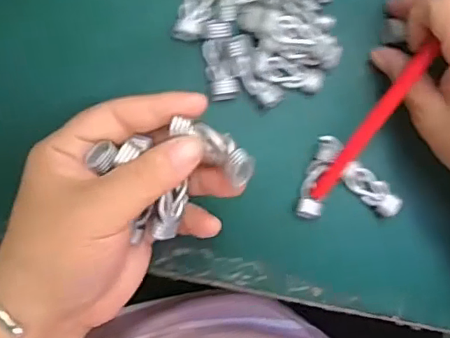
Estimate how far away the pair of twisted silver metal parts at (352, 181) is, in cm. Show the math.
Edge pixels: (297, 200), (402, 201)
Real size ≈ 6.4 cm
Apparent size = √((402 - 297)² + (201 - 200)²) = 105 px
Focal length ≈ 540 px
Distance from the camera = focal length × real size / apparent size = 540 × 6.4 / 105 = 32.9 cm
